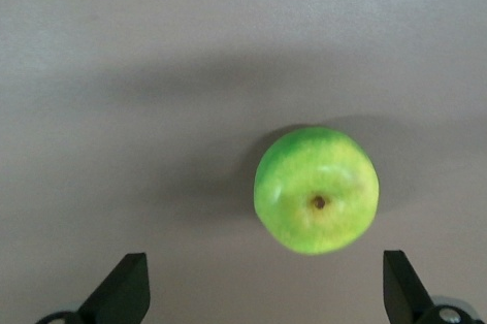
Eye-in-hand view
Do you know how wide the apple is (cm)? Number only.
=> 8.1
